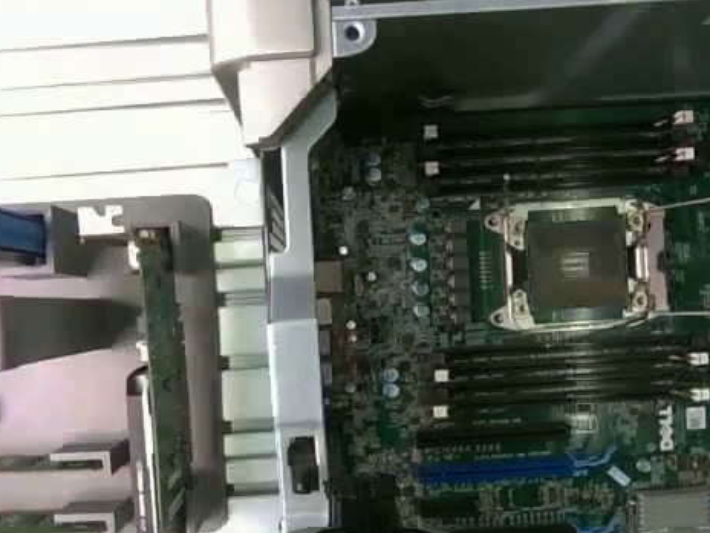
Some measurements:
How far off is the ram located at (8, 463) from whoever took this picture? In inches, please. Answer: 13.6 inches.
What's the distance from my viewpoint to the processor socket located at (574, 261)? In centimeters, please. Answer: 35.7 centimeters.
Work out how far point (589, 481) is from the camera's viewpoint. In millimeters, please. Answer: 353 millimeters.
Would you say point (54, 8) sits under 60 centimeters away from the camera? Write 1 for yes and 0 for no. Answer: 1
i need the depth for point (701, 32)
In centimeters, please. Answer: 27.4 centimeters.
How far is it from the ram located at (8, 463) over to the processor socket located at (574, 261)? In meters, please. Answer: 0.358 meters.
